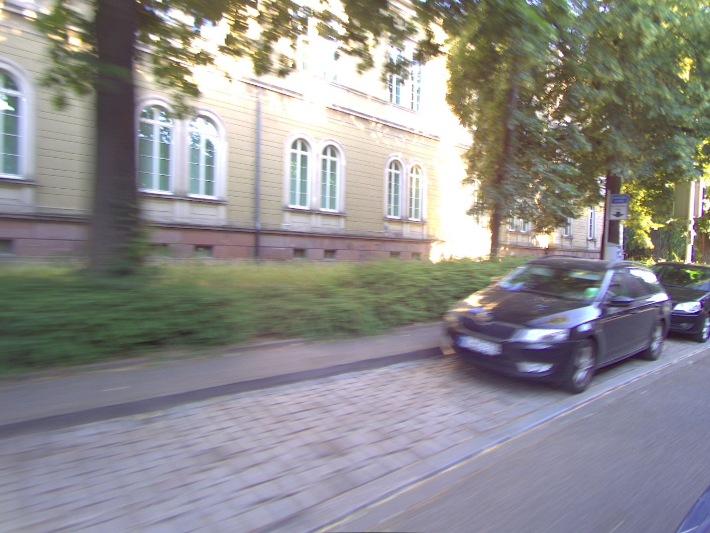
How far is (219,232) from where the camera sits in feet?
60.1

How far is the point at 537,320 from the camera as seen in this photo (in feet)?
15.6

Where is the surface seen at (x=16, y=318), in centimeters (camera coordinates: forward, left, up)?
(415, 308, -45)

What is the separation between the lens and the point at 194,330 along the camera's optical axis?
5297 millimetres

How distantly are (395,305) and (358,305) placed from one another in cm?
70

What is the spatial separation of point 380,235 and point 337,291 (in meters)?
16.7

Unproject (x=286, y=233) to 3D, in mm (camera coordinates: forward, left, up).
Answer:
(20269, 3108, 1432)

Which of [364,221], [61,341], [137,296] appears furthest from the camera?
[364,221]

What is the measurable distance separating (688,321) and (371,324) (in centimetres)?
619

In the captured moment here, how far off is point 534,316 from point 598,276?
164cm

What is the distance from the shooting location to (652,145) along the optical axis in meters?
11.3

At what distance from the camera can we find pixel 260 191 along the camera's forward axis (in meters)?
19.5

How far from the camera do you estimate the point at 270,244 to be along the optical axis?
19.8 meters

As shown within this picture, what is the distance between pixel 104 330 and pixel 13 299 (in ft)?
2.79

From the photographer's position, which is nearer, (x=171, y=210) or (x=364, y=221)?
(x=171, y=210)

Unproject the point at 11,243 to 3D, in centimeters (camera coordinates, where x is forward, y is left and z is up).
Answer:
(1437, 1081, 70)

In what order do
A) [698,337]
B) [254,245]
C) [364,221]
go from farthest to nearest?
[364,221] > [254,245] > [698,337]

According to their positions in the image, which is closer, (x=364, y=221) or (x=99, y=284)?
(x=99, y=284)

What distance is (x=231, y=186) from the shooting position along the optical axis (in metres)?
18.7

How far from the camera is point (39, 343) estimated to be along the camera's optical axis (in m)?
4.25

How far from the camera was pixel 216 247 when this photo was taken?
18.3 meters

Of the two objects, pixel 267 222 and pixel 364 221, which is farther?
pixel 364 221

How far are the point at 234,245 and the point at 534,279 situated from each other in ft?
46.7
